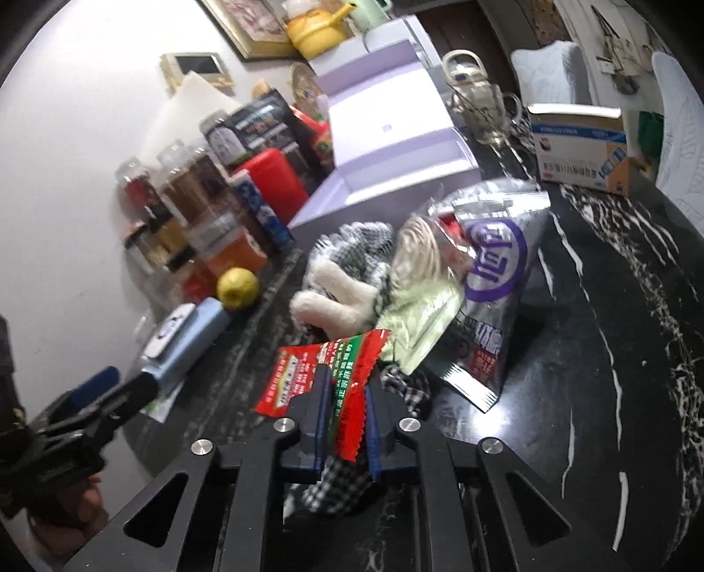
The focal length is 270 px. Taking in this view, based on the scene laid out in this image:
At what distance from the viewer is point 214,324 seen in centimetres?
31.7

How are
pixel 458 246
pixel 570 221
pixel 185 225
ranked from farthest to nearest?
pixel 185 225
pixel 570 221
pixel 458 246

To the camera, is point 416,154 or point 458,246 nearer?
point 458,246

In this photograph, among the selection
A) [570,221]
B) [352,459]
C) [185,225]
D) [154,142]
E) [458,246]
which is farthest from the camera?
[154,142]

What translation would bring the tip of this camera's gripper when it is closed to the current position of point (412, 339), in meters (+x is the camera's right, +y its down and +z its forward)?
(0.034, -0.015, 0.010)

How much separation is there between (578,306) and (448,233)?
10.2 centimetres

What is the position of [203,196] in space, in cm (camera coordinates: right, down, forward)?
(-21.0, -15.2, 33.7)

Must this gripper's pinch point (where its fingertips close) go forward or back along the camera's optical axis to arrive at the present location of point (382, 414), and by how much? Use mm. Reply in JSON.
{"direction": "back", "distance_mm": 47}

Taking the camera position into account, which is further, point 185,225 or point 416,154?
point 416,154

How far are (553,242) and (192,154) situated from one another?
1.518 feet

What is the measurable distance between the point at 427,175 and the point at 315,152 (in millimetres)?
252

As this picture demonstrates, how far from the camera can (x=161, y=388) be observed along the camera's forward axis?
10.74 inches

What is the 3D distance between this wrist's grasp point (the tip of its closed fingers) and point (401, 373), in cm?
2.6

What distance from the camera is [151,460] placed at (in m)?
0.207

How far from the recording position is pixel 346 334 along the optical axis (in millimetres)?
181

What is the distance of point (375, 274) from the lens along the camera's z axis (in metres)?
0.211

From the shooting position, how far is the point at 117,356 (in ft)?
1.117

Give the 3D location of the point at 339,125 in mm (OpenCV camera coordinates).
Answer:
(-14, -346, 457)

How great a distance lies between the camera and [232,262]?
0.351 meters

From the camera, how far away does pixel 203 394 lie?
25.1 centimetres

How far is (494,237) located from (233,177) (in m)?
0.383

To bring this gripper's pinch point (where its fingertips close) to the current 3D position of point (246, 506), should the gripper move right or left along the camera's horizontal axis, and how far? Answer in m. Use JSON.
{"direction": "left", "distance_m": 0.024}

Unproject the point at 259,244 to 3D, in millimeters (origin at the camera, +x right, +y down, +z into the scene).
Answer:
(-141, -90, 420)

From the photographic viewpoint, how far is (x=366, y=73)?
16.72 inches

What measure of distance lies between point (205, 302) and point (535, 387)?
0.390m

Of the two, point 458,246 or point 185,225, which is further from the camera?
point 185,225

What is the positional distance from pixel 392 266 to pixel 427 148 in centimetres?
29.4
